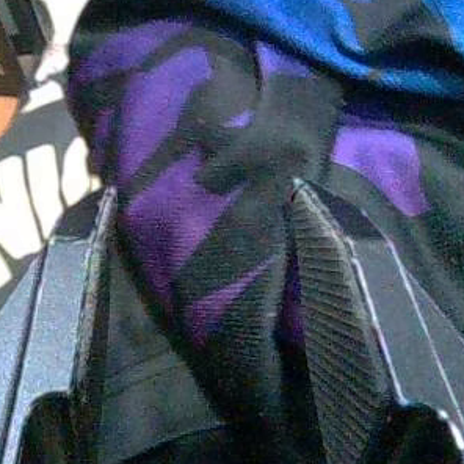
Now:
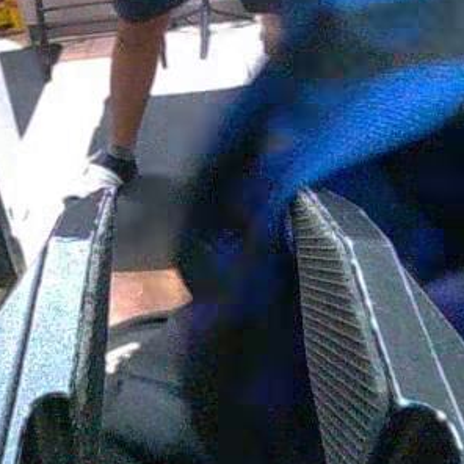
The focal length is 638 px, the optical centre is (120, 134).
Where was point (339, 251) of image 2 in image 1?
on the gripper
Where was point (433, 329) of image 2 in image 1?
on the gripper
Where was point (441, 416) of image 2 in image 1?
on the gripper
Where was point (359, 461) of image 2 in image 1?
on the gripper
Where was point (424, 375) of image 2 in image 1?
on the gripper
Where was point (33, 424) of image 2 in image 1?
on the gripper
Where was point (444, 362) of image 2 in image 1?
on the gripper
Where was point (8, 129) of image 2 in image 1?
out of view
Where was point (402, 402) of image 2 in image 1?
on the gripper
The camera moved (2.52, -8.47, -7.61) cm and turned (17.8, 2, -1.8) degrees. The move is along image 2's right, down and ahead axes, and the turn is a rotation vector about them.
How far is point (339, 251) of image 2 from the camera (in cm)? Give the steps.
Same point in image 1: it moves with the camera, so can't triangulate
Depth by eye ≈ 8.5 cm
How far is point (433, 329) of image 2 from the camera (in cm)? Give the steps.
Same point in image 1: it moves with the camera, so can't triangulate
Depth by eye ≈ 7.4 cm
